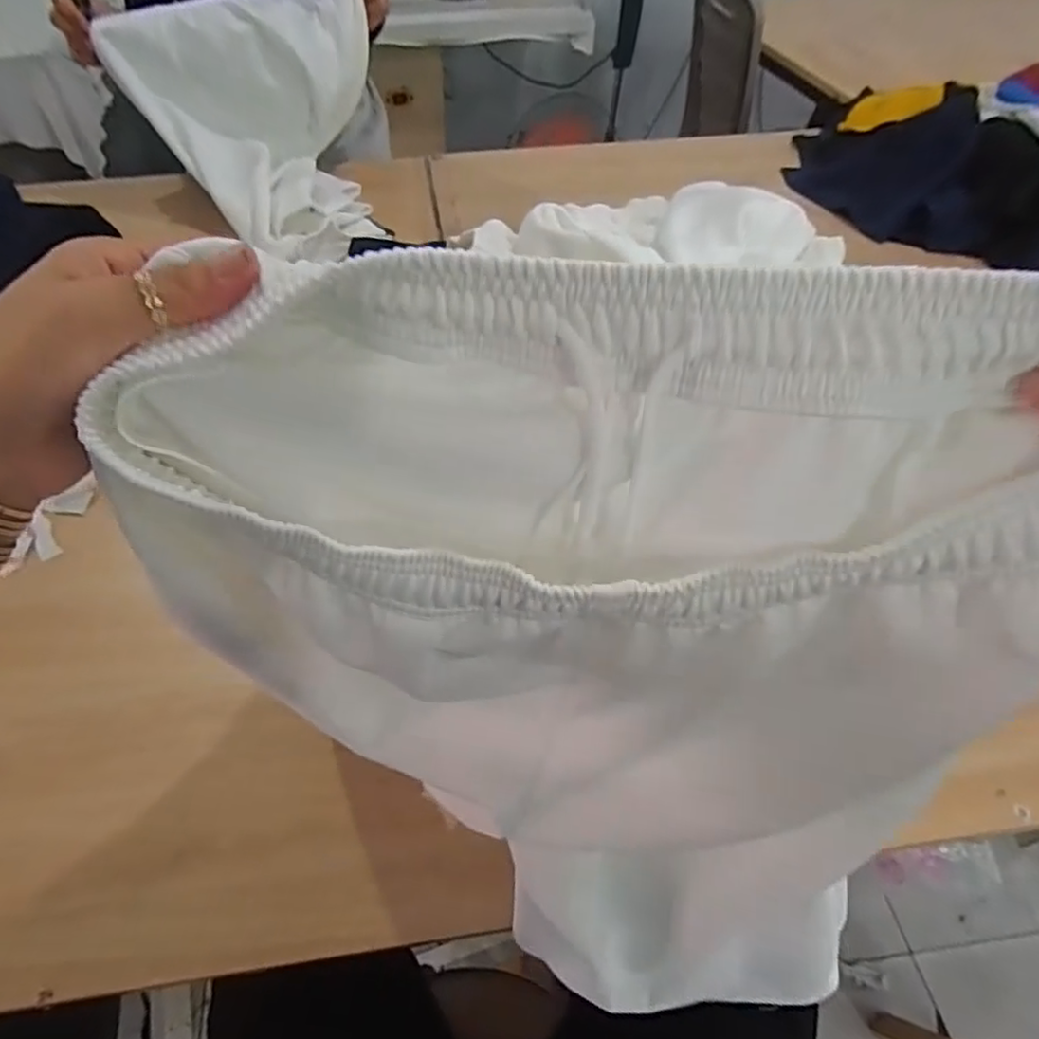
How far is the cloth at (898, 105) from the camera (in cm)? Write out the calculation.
Endpoints: (837, 124), (946, 90)
Actual size ≈ 18.5 cm
Apparent size = √((946 − 837)² + (124 − 90)²) = 114 px
Focal length ≈ 620 px
Distance = focal length × actual size / apparent size = 620 × 18.5 / 114 = 100.6 cm
